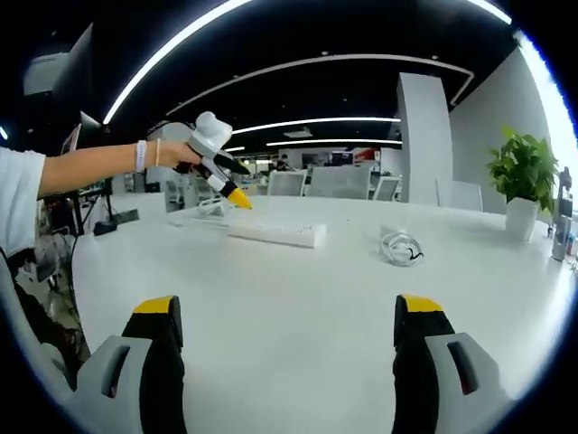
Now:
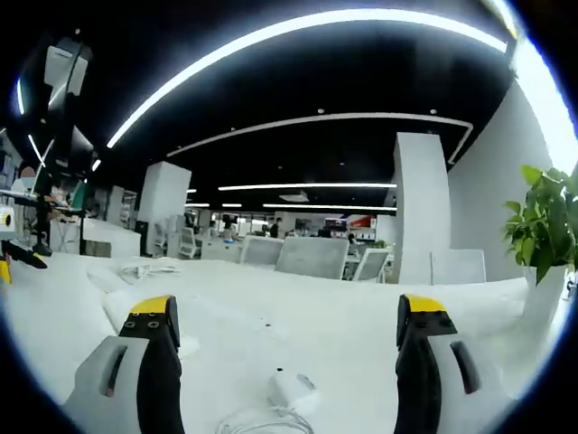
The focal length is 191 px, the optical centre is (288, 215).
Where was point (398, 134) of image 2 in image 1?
[401, 74]
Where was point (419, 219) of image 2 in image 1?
[423, 153]
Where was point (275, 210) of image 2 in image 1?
[279, 148]
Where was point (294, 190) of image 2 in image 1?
[298, 126]
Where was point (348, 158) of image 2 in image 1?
[351, 95]
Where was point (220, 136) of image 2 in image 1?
[223, 84]
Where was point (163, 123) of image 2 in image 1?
[160, 85]
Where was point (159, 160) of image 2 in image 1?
[159, 120]
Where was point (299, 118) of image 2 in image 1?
[302, 61]
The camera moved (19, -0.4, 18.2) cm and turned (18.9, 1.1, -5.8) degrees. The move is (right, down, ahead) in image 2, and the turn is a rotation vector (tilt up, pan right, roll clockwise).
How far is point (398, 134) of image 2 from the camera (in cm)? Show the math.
Same point in image 1: (401, 74)
Lens distortion: too large to triangulate
Depth by eye ≈ 242.6 cm
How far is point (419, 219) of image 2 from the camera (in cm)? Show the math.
Same point in image 1: (423, 153)
Lens distortion: too large to triangulate
Depth by eye ≈ 211.0 cm
